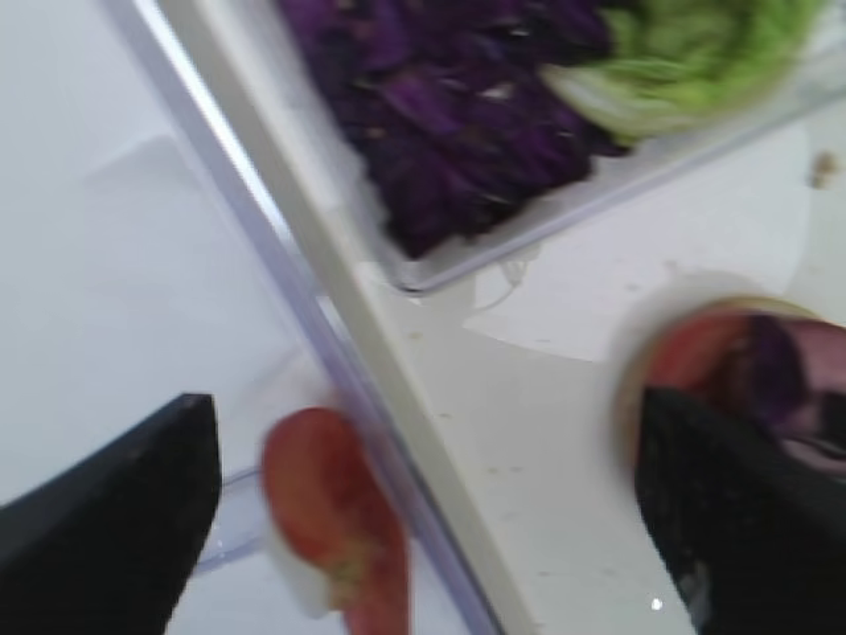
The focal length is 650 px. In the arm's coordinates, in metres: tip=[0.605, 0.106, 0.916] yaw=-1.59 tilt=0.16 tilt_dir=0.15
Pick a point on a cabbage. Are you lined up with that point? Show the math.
Cabbage: pixel (692, 60)
Spot straight below the gripper: (433, 290)
Error right in the picture ≈ 0.081 m
Error up in the picture ≈ 0.080 m
Picture right, in the arm's axes = (cos(yaw), sin(yaw)) = (cos(-1.59), sin(-1.59)) = (-0.019, -1.000)
Picture up, in the arm's axes = (-sin(yaw), cos(yaw)) = (1.000, -0.019)
Move = error right · picture right + error up · picture up = 0.081 · (-0.019, -1.000) + 0.080 · (1.000, -0.019) = (0.078, -0.083) m
New position = tip + move = (0.605, 0.106) + (0.078, -0.083) = (0.683, 0.023) m
Length of the move = √(0.078² + (-0.083)²) = 0.114 m
Lined up (within 0.02 m)? 0.114 ≥ 0.02, so no
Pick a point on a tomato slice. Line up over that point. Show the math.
Tomato slice: pixel (333, 515)
Spot straight below the gripper: (433, 290)
Error right in the picture ≈ -0.033 m
Error up in the picture ≈ -0.069 m
Picture right, in the arm's axes = (cos(yaw), sin(yaw)) = (cos(-1.59), sin(-1.59)) = (-0.019, -1.000)
Picture up, in the arm's axes = (-sin(yaw), cos(yaw)) = (1.000, -0.019)
Move = error right · picture right + error up · picture up = -0.033 · (-0.019, -1.000) + (-0.069) · (1.000, -0.019) = (-0.068, 0.034) m
New position = tip + move = (0.605, 0.106) + (-0.068, 0.034) = (0.537, 0.140) m
Length of the move = √((-0.068)² + 0.034²) = 0.076 m
Already lined up (within 0.02 m)? 0.076 ≥ 0.02, so no
